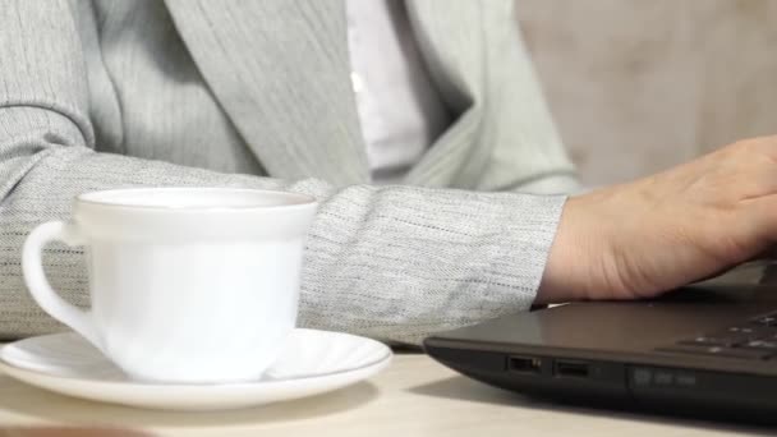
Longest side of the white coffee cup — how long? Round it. 10 centimeters.
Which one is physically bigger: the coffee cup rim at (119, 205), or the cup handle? The coffee cup rim.
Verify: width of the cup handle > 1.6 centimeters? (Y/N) Y.
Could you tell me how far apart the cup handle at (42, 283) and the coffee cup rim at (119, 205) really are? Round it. 6 centimeters.
